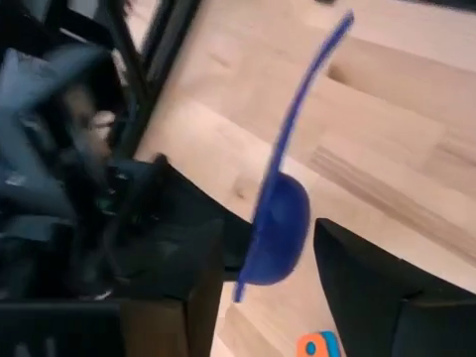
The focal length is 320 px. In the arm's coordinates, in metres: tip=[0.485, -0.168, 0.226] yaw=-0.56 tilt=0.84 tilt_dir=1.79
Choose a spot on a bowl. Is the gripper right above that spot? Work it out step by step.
Bowl: at (279, 224)
Going straight down, the gripper lands at: (306, 239)
Error right in the picture ~ -0.007 m
Error up in the picture ~ 0.006 m
Picture right, in the arm's axes = (cos(yaw), sin(yaw)) = (cos(-0.56), sin(-0.56)) = (0.847, -0.531)
Picture up, in the arm's axes = (-sin(yaw), cos(yaw)) = (0.531, 0.847)
Move = error right * picture right + error up * picture up = -0.007 * (0.847, -0.531) + 0.006 * (0.531, 0.847) = (-0.003, 0.009) m
Target = tip + move = (0.485, -0.168) + (-0.003, 0.009) = (0.482, -0.159) m
Length of the move = sqrt((-0.003)**2 + 0.009**2) = 0.009 m
Lined up (within 0.02 m)? 0.009 < 0.02, so yes
